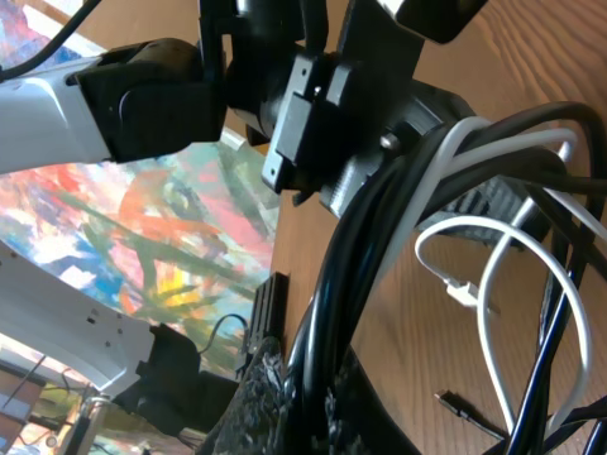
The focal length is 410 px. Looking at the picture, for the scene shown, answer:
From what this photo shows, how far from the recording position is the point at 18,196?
1.058 metres

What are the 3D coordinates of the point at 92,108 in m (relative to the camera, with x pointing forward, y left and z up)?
(0.222, 0.116, 0.066)

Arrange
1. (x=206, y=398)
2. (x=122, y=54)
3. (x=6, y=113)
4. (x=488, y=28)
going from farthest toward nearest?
(x=488, y=28) → (x=206, y=398) → (x=122, y=54) → (x=6, y=113)

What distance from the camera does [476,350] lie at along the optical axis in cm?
29.1

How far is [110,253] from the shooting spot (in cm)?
119.5

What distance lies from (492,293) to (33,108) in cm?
32.0

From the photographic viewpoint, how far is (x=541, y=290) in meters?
0.272

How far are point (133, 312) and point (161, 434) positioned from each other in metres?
1.081

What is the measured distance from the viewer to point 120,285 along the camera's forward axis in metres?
1.300

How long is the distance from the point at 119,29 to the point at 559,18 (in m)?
0.699

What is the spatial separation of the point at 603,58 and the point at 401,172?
0.337 m

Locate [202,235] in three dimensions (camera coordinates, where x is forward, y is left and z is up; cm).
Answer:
(112.2, 27.6, -2.3)

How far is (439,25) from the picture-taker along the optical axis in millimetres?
170

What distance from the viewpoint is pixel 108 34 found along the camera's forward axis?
2.448ft

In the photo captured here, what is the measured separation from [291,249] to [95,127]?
1.493 feet

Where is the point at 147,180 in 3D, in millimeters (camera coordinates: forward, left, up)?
(999, 384, 117)

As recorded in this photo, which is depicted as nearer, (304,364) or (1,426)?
(304,364)

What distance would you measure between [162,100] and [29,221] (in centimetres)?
113.1

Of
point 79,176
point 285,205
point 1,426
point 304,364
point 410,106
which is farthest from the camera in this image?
point 1,426

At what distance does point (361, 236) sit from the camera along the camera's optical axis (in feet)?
0.267

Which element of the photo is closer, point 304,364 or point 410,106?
point 304,364

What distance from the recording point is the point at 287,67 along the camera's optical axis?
0.224 metres

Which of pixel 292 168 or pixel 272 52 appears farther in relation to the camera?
pixel 272 52
